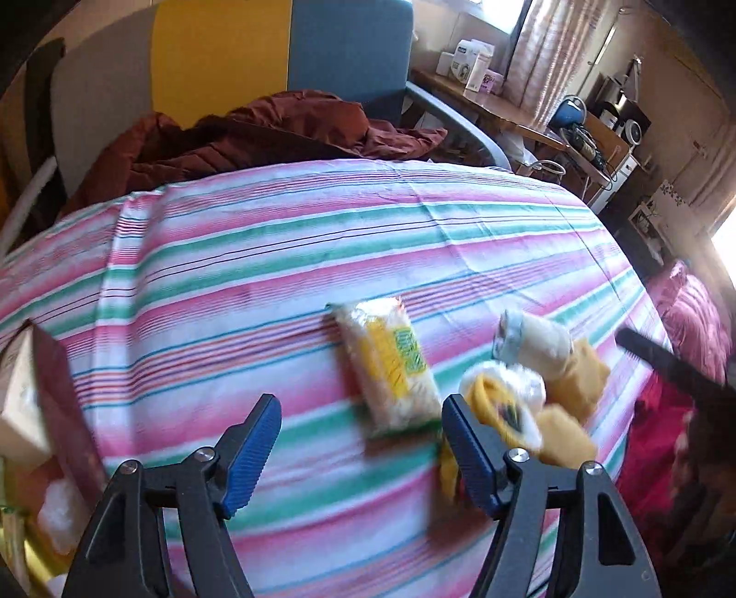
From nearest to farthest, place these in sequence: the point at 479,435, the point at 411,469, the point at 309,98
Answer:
the point at 479,435, the point at 411,469, the point at 309,98

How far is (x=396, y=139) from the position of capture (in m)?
0.416

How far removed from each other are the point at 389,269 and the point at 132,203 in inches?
12.34

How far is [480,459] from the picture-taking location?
0.077 m

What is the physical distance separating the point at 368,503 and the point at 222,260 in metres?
0.218

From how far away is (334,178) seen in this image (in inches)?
11.90

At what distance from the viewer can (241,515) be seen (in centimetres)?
13.2

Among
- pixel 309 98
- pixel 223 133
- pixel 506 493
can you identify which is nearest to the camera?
pixel 506 493

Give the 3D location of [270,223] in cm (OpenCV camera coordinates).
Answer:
(-8.7, -9.3, 24.9)

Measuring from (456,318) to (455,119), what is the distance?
63.1 cm

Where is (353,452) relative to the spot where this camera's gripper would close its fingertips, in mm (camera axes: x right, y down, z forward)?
(-5, 49, 38)

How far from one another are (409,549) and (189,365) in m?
0.195

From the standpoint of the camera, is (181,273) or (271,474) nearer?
(271,474)

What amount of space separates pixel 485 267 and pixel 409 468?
21.8cm

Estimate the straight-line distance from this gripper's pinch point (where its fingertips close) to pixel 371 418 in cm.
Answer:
5.9

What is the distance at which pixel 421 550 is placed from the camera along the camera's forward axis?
0.454 feet

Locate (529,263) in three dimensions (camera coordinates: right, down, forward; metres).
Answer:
(0.211, -0.073, 0.305)

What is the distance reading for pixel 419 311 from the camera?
23.4 cm

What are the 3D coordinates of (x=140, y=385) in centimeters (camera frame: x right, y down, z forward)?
(-16.4, 4.7, 15.8)

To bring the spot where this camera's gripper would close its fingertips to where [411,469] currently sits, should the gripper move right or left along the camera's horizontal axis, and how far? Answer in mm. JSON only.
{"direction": "right", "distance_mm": 34}

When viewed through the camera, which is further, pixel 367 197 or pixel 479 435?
pixel 367 197

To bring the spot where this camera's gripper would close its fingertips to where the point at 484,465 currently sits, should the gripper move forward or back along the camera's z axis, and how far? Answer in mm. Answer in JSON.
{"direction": "back", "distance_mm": 56}

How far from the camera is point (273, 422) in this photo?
0.358 ft

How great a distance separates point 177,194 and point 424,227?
0.935 feet

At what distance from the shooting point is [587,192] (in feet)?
4.445

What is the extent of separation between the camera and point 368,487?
0.157 meters
